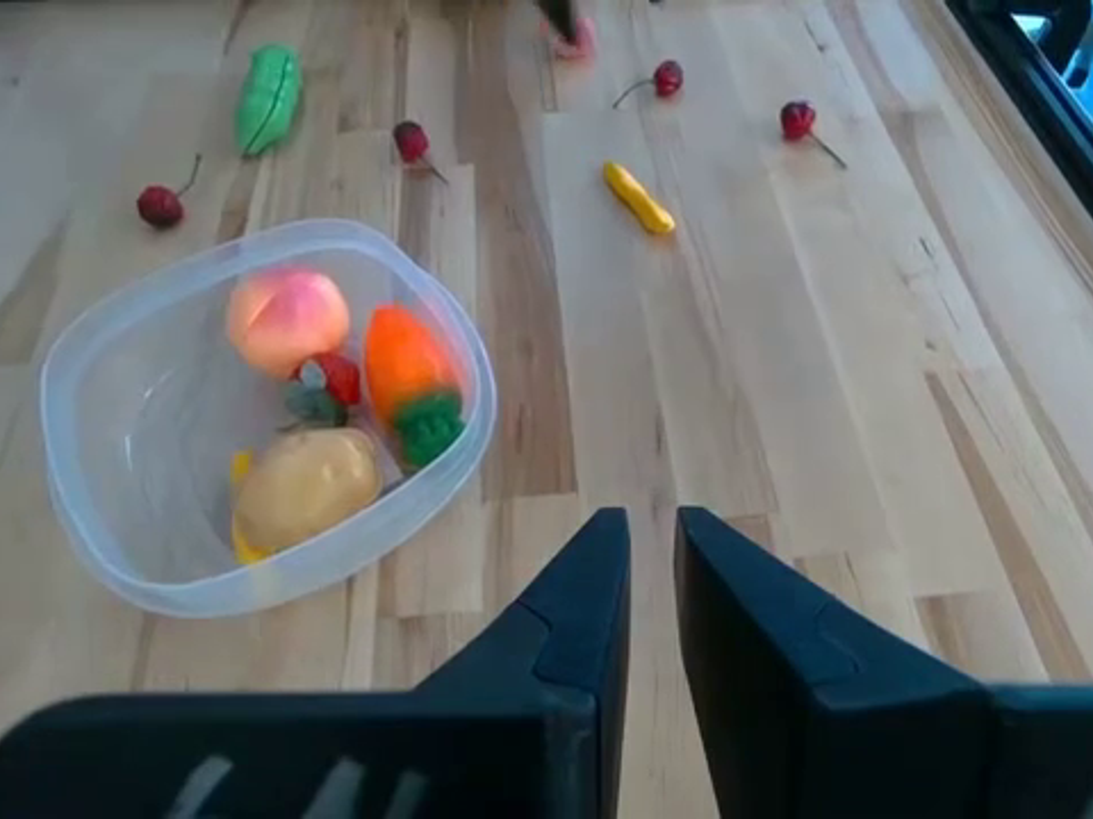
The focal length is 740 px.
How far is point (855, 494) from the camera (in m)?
0.34
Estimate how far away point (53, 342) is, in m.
0.38
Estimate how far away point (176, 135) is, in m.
0.47
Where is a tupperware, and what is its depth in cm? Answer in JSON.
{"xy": [260, 410], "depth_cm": 35.4}
